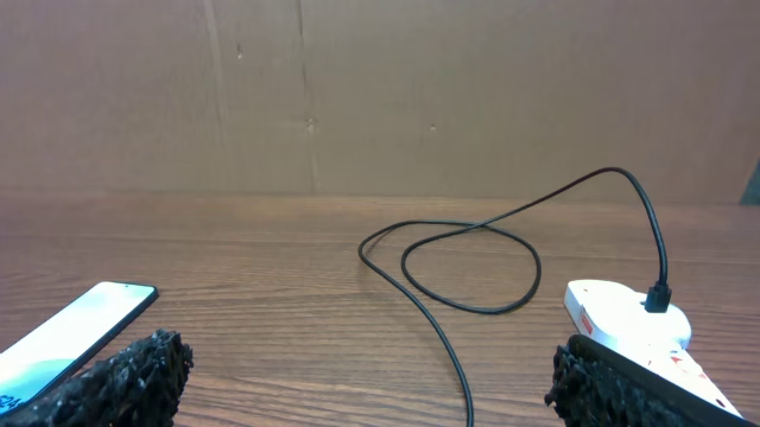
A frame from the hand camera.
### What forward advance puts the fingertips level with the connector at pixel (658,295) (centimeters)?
15.7

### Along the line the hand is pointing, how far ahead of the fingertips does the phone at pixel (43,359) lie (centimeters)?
16.8

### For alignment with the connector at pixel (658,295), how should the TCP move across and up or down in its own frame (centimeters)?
20.4 right / 10.0 down

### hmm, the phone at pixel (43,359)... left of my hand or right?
left

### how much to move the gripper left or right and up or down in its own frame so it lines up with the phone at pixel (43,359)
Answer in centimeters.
28.3 left / 17.7 down

